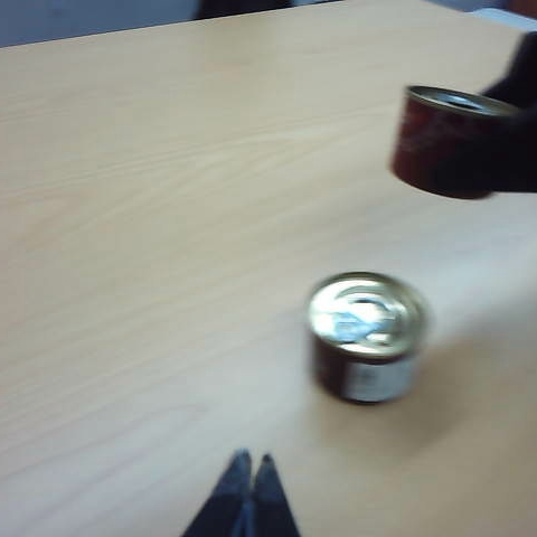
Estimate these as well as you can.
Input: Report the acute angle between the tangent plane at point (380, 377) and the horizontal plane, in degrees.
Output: 87
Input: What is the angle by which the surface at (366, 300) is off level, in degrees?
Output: 2
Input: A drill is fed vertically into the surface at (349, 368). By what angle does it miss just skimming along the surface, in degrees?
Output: 3
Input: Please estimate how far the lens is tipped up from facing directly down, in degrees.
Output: 50
